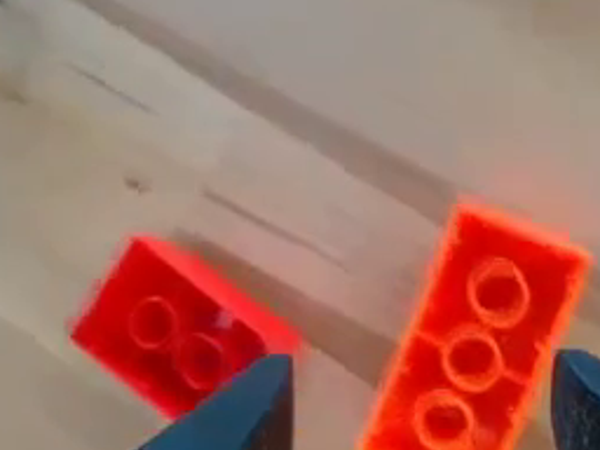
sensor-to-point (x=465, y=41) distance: 189 mm
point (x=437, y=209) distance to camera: 190 mm
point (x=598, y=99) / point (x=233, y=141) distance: 93 mm
